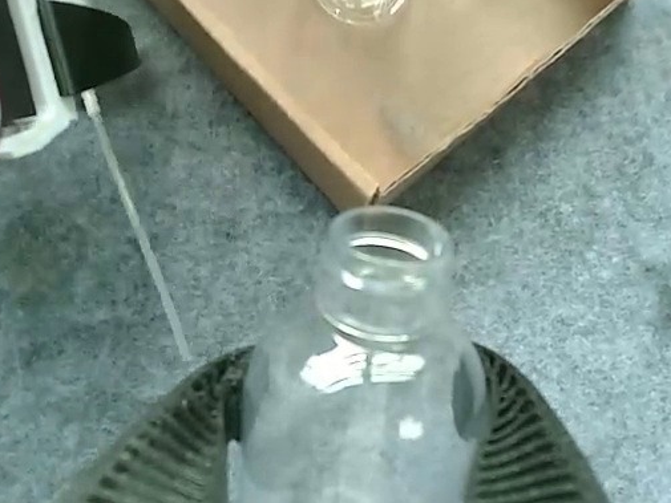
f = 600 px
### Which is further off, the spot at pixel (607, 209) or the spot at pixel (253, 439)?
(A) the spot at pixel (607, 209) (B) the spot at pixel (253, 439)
A

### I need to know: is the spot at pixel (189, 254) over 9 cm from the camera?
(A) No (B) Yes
B

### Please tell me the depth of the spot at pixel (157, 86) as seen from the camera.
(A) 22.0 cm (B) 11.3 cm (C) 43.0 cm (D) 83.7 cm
A

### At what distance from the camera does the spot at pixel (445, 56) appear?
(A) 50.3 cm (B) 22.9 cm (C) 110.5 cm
B

